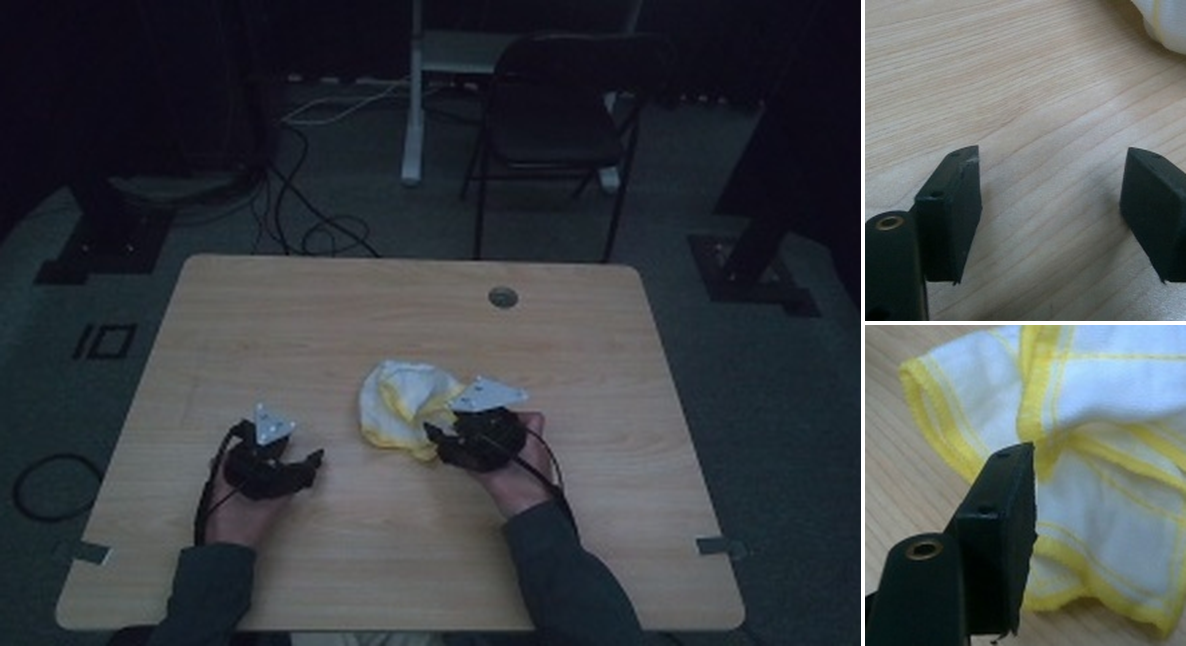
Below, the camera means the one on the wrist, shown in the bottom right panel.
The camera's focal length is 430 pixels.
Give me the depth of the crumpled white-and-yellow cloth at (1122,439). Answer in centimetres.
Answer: 15.2 cm
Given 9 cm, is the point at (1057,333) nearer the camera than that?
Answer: no
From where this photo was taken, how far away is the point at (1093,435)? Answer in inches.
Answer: 5.9 in
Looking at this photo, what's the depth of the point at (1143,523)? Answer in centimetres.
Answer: 16.5 cm
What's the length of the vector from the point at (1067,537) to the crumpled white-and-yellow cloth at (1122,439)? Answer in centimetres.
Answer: 4.1 cm
